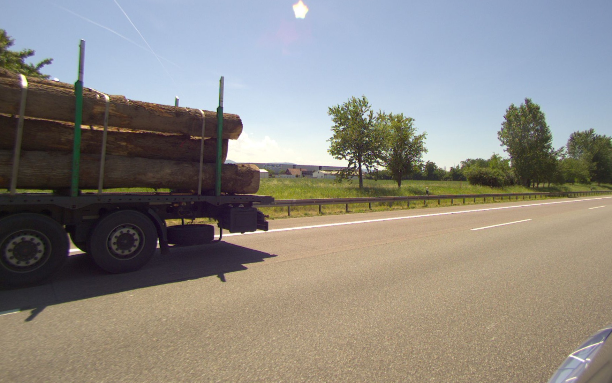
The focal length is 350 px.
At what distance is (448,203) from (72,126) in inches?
958

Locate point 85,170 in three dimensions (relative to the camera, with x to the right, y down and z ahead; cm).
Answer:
(-345, -32, 539)

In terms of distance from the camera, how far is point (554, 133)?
49.6 metres

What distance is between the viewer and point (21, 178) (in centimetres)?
493

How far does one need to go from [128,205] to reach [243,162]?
2409mm

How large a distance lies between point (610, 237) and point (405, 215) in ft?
25.1

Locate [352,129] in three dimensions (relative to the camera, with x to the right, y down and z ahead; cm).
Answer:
(374, -481, 2782)

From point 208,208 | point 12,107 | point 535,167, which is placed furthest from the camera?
point 535,167

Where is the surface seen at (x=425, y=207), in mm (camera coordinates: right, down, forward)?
(7462, 930, 21755)

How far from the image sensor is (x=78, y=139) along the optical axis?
5521 mm

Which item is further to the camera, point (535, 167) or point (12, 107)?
point (535, 167)

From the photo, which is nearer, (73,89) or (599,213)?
(73,89)

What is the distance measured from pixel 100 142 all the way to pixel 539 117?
193 feet

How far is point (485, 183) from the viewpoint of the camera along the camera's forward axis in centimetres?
4404

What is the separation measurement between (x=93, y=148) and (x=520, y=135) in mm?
57993

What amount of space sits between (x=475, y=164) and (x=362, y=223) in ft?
125

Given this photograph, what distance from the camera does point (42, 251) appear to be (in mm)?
5001

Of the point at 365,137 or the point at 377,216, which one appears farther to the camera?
the point at 365,137

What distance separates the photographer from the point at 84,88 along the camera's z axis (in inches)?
248

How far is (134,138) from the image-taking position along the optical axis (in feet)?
20.1

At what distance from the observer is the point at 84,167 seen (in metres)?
5.35

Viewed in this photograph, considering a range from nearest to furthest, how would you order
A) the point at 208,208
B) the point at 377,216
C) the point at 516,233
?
the point at 208,208 < the point at 516,233 < the point at 377,216

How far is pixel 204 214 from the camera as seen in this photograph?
7.20 meters
